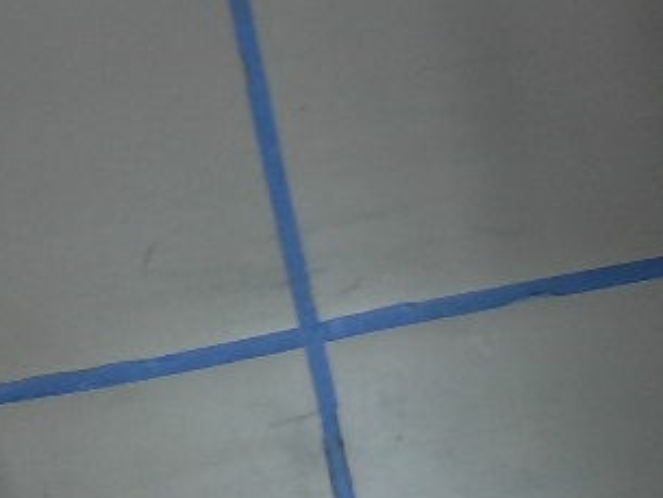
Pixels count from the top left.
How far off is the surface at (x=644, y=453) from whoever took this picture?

The camera is 0.469 m from the surface at (x=644, y=453).

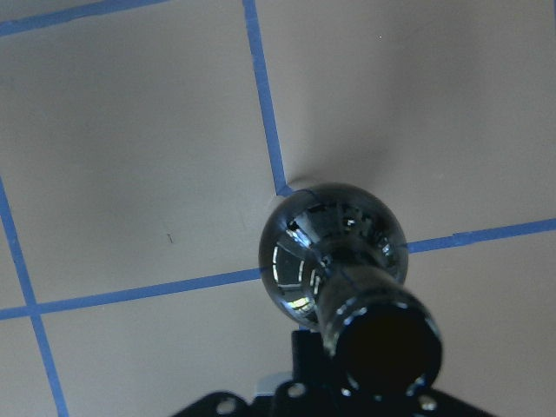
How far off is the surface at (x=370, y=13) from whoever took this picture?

The camera is 0.319 m from the surface at (x=370, y=13).

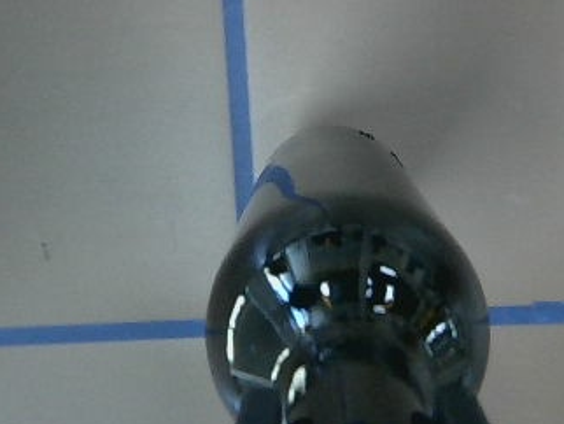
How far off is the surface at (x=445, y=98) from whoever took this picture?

The camera is 0.379 m from the surface at (x=445, y=98).

